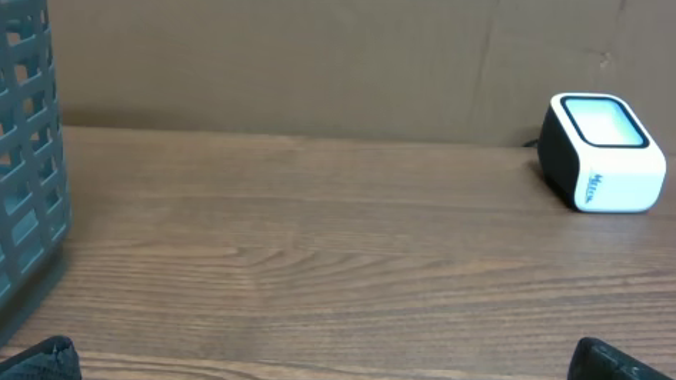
**What depth does the camera see the spot at pixel (x=638, y=163) at? No need to be exact. Answer in a sentence.**
The distance between the camera and the spot at pixel (x=638, y=163) comes out to 46 cm.

**What depth does the camera see the spot at pixel (x=290, y=339) at? No need to be exact. Answer in a sentence.**
The distance between the camera and the spot at pixel (x=290, y=339) comes out to 32 cm.

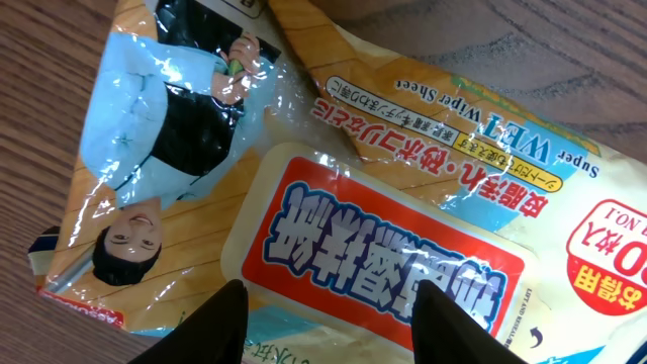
**What depth does the camera see the spot at pixel (x=535, y=129) at? No need to be exact. Answer in a sentence.**
The distance between the camera and the spot at pixel (x=535, y=129) comes out to 10 cm.

**What depth does the camera see the spot at pixel (x=212, y=29) at? No need to be exact. Answer in a sentence.**
The distance between the camera and the spot at pixel (x=212, y=29) comes out to 8 cm.

